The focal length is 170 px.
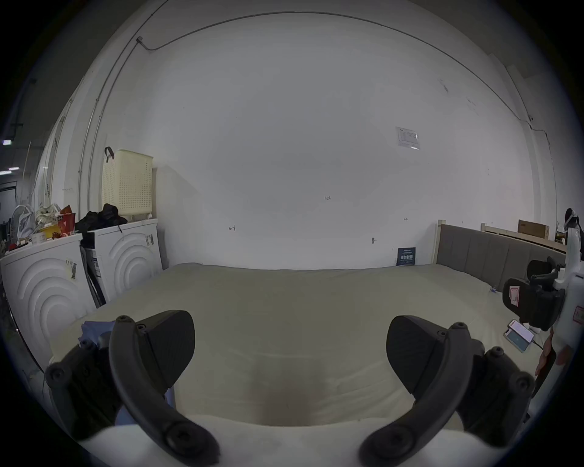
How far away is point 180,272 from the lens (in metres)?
0.95

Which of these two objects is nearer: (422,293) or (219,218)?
(422,293)

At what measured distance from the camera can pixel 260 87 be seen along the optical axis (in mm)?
962

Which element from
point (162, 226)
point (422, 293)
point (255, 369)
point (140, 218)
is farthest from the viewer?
point (162, 226)

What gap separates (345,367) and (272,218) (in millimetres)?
940

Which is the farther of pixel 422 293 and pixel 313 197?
pixel 313 197

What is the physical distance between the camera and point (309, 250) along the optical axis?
1151 mm

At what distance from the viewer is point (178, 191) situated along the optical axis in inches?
43.66

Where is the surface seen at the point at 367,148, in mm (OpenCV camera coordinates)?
(522, -603, 1038)

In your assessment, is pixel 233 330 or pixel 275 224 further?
pixel 275 224

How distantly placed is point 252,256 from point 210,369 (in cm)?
86.9

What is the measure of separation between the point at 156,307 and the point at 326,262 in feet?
3.38

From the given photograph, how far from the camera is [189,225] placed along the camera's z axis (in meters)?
1.15

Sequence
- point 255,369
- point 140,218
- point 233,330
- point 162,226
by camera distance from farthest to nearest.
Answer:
point 162,226 → point 140,218 → point 233,330 → point 255,369

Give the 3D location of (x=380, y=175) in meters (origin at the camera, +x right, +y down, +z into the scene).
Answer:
(0.621, -0.411, 1.068)

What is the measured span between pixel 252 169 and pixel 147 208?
87.6cm

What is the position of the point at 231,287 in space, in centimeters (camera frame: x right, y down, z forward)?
(-31.7, 27.4, 82.6)

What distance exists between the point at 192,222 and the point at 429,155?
195.7 centimetres

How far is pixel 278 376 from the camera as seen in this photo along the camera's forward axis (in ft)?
1.07

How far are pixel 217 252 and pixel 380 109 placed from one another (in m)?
1.64

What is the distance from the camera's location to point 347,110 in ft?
3.24

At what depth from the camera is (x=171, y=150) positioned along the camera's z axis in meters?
1.05

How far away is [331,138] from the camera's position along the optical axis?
1032 millimetres
